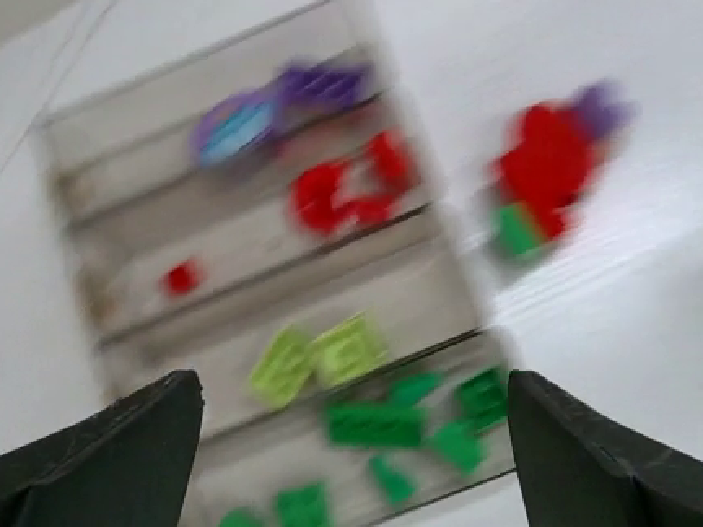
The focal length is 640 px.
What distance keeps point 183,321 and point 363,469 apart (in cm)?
16.2

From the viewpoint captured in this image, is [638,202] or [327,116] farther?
[327,116]

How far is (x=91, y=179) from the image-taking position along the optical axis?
483 millimetres

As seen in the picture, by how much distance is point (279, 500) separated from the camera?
0.39 metres

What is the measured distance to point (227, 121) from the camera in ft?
1.45

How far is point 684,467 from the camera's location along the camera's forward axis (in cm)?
8.3

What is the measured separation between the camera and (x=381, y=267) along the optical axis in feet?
1.43

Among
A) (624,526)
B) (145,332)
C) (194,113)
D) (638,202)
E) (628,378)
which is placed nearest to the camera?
(624,526)

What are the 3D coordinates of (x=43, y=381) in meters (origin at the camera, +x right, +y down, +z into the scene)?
(-0.221, 0.085, 0.456)

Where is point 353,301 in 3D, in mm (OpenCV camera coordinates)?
(2, 26, 432)

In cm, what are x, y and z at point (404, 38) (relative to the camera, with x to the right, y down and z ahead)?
(3.9, -16.3, 47.5)

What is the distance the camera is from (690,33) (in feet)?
1.44

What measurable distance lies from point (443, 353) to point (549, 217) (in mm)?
109

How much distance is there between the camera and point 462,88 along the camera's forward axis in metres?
0.46

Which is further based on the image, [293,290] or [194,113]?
[194,113]

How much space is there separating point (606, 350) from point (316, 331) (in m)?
0.19

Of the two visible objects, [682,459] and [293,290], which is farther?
[293,290]

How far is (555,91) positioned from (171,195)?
0.927 ft

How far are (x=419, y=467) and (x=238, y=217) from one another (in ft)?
0.70

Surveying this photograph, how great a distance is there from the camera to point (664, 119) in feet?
1.40

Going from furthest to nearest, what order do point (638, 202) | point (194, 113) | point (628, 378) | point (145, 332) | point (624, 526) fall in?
point (194, 113)
point (145, 332)
point (638, 202)
point (628, 378)
point (624, 526)

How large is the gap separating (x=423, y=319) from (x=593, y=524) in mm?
335

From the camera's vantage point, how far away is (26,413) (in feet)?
1.48
